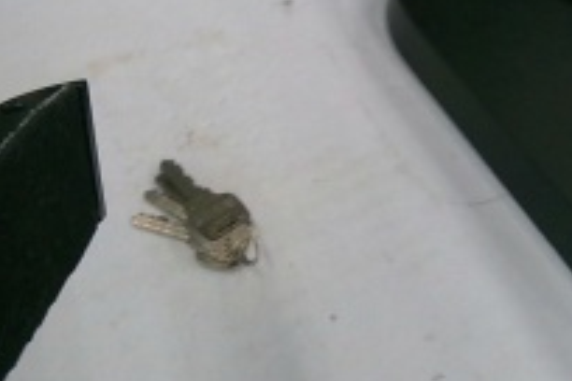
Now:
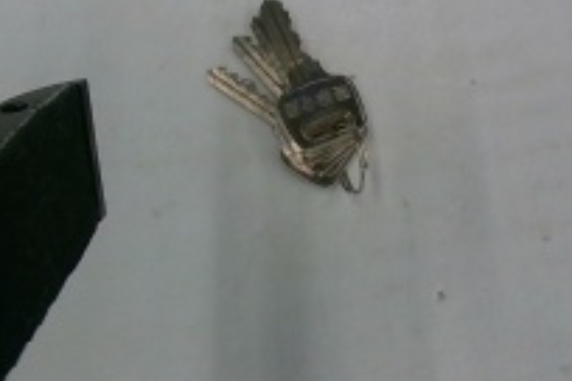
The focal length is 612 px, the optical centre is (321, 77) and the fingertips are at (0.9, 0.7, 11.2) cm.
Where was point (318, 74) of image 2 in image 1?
[209, 196]
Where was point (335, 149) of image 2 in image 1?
[234, 240]
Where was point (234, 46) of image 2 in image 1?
[146, 197]
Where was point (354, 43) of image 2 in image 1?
[229, 175]
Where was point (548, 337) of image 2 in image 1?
[411, 321]
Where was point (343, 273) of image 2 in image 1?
[261, 322]
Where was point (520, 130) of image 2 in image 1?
[353, 199]
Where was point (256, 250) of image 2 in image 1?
[194, 327]
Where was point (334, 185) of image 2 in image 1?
[239, 265]
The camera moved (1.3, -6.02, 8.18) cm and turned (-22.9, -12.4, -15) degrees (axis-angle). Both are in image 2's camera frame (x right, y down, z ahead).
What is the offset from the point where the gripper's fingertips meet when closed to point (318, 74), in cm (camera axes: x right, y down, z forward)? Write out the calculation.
In image 1: (209, 196)
Lens distortion: small
With the camera's turn undone = (209, 196) rotated by (22.9, 12.4, 15) degrees = (348, -66)
Disparity in y = -66 - 74 = -140 px
Pixels from centre = -66 - 77 = -143 px
Depth = (focal length * move down - pixels from centre * move ahead) / disparity = (612 * (-6.02) - (-143) * 8.18) / (-140) = (-3684.24 - (-1169.74)) / (-140) = -2514.5 / (-140) = 18.0 cm
Right of the camera = (x - centre x) * depth / focal length = (318 - 321) * 18.0 / 612 = -0.1 cm
Down from the camera = (y - centre y) * depth / focal length = (74 - 77) * 18.0 / 612 = -0.1 cm
From the fingertips = (right, down, depth) - fingertips = (-0.1, -0.1, 18.0) - (0.9, 0.7, 11.2) = (-1.0, -0.8, 6.8) cm
Would the fingertips close on that exact spot? no
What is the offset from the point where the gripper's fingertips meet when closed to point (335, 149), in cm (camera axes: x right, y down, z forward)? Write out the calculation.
In image 1: (234, 240)
Lens distortion: small
With the camera's turn undone = (234, 240) rotated by (22.9, 12.4, 15) degrees = (362, -17)
Disparity in y = -17 - 149 = -166 px
Pixels from centre = -17 - 77 = -94 px
Depth = (focal length * move down - pixels from centre * move ahead) / disparity = (612 * (-6.02) - (-94) * 8.18) / (-166) = (-3684.24 - (-768.92)) / (-166) = -2915.32 / (-166) = 17.6 cm
Right of the camera = (x - centre x) * depth / focal length = (335 - 321) * 17.6 / 612 = 0.4 cm
Down from the camera = (y - centre y) * depth / focal length = (149 - 77) * 17.6 / 612 = 2.1 cm
From the fingertips = (right, down, depth) - fingertips = (0.4, 2.1, 17.6) - (0.9, 0.7, 11.2) = (-0.5, 1.4, 6.4) cm
Would the fingertips close on that exact spot? no
